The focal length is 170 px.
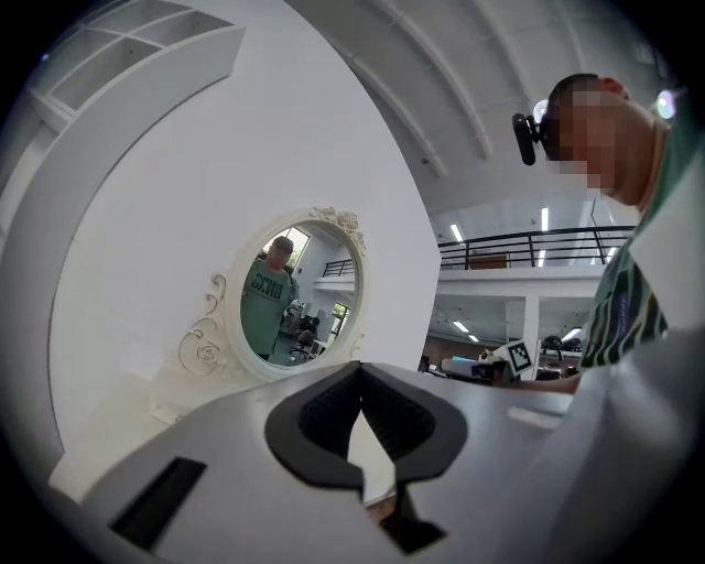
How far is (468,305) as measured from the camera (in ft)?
12.61

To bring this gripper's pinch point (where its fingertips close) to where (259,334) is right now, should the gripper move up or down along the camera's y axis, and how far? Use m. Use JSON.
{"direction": "down", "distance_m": 0.125}

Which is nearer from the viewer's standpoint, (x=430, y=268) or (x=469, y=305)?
(x=430, y=268)

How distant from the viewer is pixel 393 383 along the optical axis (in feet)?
0.25

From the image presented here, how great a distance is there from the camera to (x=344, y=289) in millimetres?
726

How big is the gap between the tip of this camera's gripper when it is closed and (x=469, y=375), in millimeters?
246

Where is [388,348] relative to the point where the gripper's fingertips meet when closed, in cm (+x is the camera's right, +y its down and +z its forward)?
(18.2, 32.9, 77.7)

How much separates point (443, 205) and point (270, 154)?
554.8cm

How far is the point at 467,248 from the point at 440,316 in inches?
103.25

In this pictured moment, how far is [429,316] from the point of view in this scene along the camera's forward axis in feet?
4.17

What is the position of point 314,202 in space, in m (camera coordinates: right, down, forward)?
(-0.153, -0.302, 0.592)

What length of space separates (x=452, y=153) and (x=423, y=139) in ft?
2.88

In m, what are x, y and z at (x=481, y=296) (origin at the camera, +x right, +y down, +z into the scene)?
(2.338, 0.295, 2.617)

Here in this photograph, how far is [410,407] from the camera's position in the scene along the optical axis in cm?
6.2

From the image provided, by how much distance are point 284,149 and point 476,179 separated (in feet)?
17.77

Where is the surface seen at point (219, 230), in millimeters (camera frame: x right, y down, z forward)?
(-392, -146, 396)

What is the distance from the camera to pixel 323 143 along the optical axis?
610 mm

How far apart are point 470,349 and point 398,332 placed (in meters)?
6.90

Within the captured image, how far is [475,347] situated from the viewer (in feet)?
18.37

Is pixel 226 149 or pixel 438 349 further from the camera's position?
pixel 438 349

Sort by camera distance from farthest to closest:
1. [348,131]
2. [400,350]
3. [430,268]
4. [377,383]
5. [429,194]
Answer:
[429,194], [430,268], [400,350], [348,131], [377,383]

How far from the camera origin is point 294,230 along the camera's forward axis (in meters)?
0.56

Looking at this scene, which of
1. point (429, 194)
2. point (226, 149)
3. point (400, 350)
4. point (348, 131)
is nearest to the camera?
point (226, 149)

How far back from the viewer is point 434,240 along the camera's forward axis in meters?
1.37

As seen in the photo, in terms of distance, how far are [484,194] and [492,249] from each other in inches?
82.19

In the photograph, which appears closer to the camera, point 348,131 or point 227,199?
point 227,199

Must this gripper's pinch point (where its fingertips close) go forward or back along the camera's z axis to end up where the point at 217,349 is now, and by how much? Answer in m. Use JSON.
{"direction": "forward", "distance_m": 0.276}
